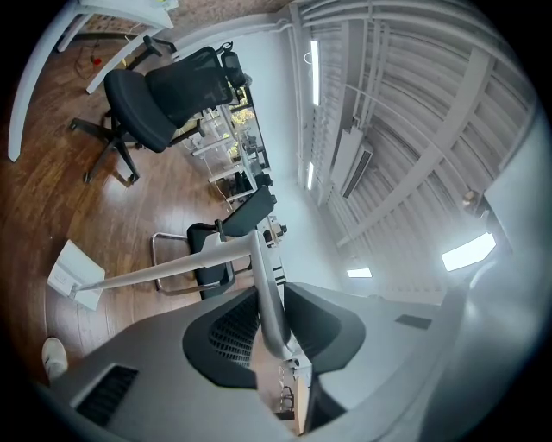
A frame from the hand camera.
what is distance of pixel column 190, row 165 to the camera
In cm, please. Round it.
165 centimeters or so.
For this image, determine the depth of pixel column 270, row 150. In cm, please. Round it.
Somewhere near 448 centimeters.
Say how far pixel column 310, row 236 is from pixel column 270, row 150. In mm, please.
It comes to 3444 millimeters.
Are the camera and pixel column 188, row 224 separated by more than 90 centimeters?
Yep
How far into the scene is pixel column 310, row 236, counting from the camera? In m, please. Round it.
Its depth is about 4.45 meters.
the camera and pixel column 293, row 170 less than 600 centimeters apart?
Yep
